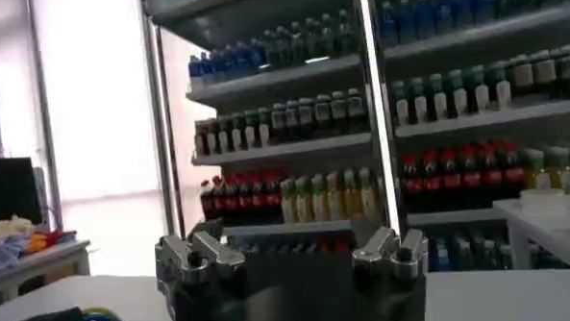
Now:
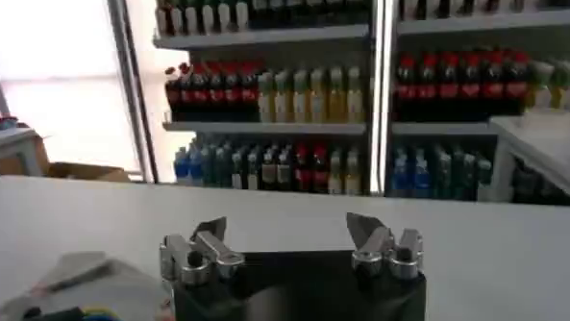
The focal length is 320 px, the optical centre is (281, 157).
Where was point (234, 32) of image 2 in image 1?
[258, 147]
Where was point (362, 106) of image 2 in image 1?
[375, 201]
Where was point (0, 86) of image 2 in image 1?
[60, 211]
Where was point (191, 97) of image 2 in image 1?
[223, 204]
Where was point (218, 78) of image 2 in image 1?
[246, 186]
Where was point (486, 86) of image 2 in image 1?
[487, 175]
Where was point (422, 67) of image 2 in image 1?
[424, 163]
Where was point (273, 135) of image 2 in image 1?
[298, 234]
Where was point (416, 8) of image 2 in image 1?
[408, 115]
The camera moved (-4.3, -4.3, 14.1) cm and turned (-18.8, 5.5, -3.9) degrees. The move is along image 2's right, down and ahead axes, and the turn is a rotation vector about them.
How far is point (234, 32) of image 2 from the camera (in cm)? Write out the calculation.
Match in image 1: (258, 147)
Lens distortion: small
Corrected for the turn = (258, 147) rotated by (18.8, -5.5, 3.9) degrees = (228, 33)
Parallax in x = 228 − 234 = -6 px, too small to triangulate
Estimated depth ≈ 128.9 cm
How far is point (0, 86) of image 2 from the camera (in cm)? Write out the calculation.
Match in image 1: (60, 211)
Lens distortion: small
Corrected for the turn = (60, 211) rotated by (18.8, -5.5, 3.9) degrees = (10, 87)
Parallax in x = 10 − 0 = 10 px
Pixels from centre = 10 − 281 = -271 px
Depth = (focal length × move right − pixels from centre × move ahead) / parallax = (320 × (-4.3) − (-271) × 14.1) / 10 = (-1376 − (-3821.1)) / 10 = 2445.1 / 10 = 244.5 cm
